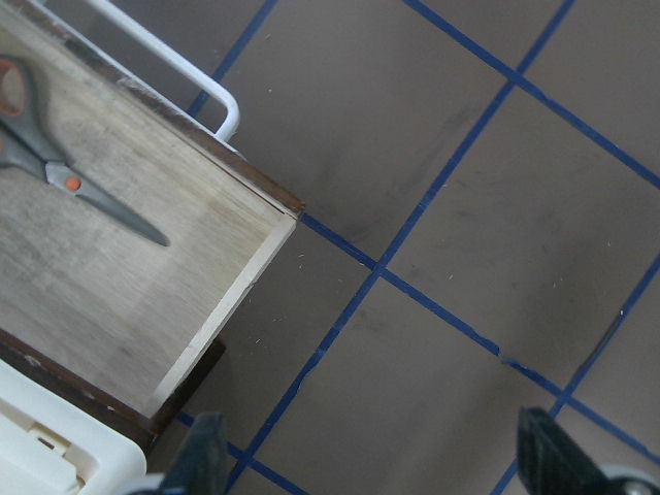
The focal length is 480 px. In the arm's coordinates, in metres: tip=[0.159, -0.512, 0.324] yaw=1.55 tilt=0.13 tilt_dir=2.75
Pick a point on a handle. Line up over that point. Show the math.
Handle: at (19, 110)
Spot straight below the gripper: (332, 311)
Error right in the image ~ -0.234 m
Error up in the image ~ 0.168 m
Image right, in the arm's axes = (cos(yaw), sin(yaw)) = (cos(1.55), sin(1.55)) = (0.021, 1.000)
Image up, in the arm's axes = (-sin(yaw), cos(yaw)) = (-1.000, 0.021)
Move = error right * image right + error up * image up = -0.234 * (0.021, 1.000) + 0.168 * (-1.000, 0.021) = (-0.173, -0.230) m
Goal = tip + move = (0.159, -0.512) + (-0.173, -0.230) = (-0.014, -0.742) m
Length of the move = sqrt((-0.173)**2 + (-0.230)**2) = 0.288 m
Lined up before the move (within 0.02 m)? 0.288 >= 0.02, so no
